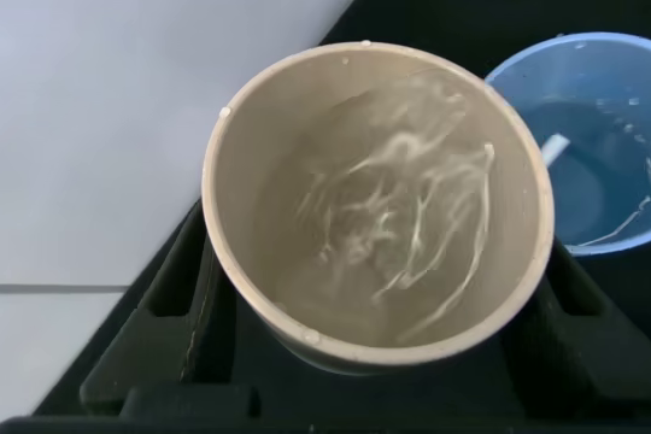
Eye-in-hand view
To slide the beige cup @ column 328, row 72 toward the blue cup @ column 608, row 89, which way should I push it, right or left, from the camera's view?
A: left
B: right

B

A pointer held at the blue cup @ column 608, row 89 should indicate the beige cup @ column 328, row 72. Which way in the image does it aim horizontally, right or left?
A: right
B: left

B

